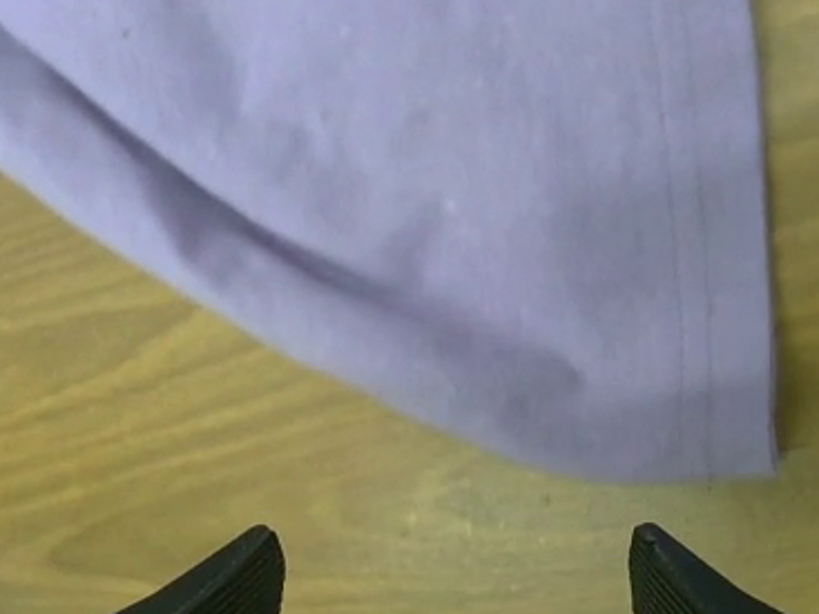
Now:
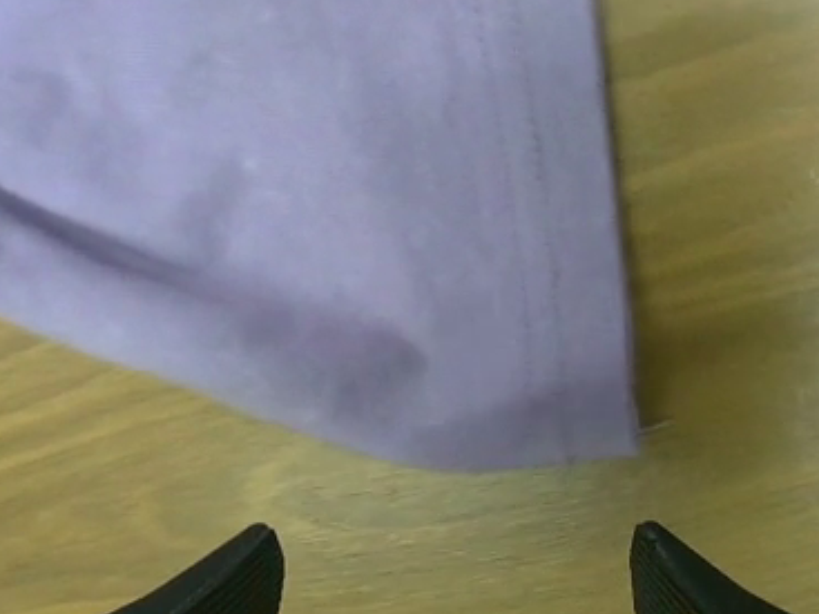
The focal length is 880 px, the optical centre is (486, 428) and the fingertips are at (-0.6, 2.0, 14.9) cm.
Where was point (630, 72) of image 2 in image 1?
[787, 137]
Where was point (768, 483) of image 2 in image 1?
out of view
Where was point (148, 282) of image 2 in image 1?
[358, 299]
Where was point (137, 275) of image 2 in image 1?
[349, 293]
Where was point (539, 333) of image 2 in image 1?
[690, 361]
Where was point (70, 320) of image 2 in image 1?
[291, 328]
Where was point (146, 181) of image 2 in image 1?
[363, 216]
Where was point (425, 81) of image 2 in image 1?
[606, 140]
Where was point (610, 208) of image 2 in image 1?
[762, 255]
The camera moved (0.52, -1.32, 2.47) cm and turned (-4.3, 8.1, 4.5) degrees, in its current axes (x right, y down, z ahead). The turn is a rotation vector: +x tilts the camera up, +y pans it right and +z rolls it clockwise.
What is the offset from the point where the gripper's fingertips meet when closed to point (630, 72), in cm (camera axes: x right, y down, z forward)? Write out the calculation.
In image 1: (787, 137)
Lens distortion: small
Corrected for the turn = (787, 137) rotated by (4.3, -8.1, -4.5) degrees = (634, 56)
Disparity in y = 56 - 72 = -16 px
Pixels from centre = 56 - 428 = -372 px
Depth = (focal length * move down - pixels from centre * move ahead) / disparity = (880 * (-1.32) - (-372) * 2.47) / (-16) = (-1161.6 - (-918.84)) / (-16) = -242.76 / (-16) = 15.2 cm
Right of the camera = (x - centre x) * depth / focal length = (630 - 486) * 15.2 / 880 = 2.5 cm
Down from the camera = (y - centre y) * depth / focal length = (72 - 428) * 15.2 / 880 = -6.1 cm
From the fingertips = (right, down, depth) - fingertips = (2.5, -6.1, 15.2) - (-0.6, 2.0, 14.9) = (3.1, -8.1, 0.3) cm
Between the fingers? no
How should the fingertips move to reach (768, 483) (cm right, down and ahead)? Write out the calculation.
In image 1: out of view, so can't triangulate
Depth by eye ≈ 17.4 cm
Right of the camera = (x - centre x) * depth / focal length = (768 - 486) * 17.4 / 880 = 5.6 cm
Down from the camera = (y - centre y) * depth / focal length = (483 - 428) * 17.4 / 880 = 1.1 cm
From the fingertips = (right, down, depth) - fingertips = (5.6, 1.1, 17.4) - (-0.6, 2.0, 14.9) = (6.2, -0.9, 2.5) cm
Between the fingers? no
